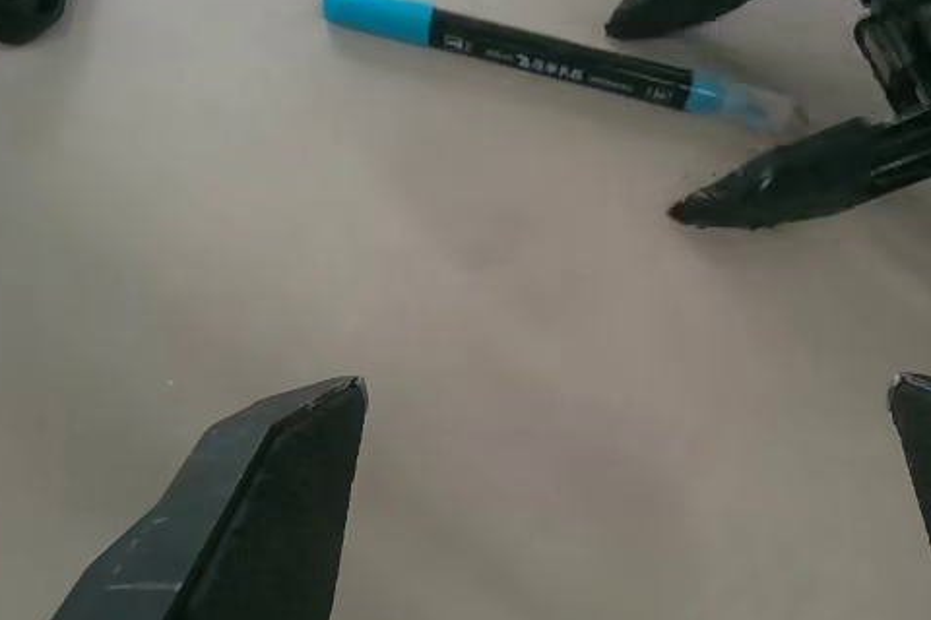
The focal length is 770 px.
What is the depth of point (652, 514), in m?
0.167
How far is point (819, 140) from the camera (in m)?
0.200
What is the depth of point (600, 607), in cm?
15.6
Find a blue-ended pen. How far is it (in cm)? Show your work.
Pixel: (551, 66)
Edges: (322, 1), (775, 110)
Size in the image = √((775 − 322)² + (110 − 1)²) = 466 px
Physical size ≈ 13.7 cm
Depth = focal length × physical size ÷ size in the image = 770 × 13.7 ÷ 466 = 22.6 cm
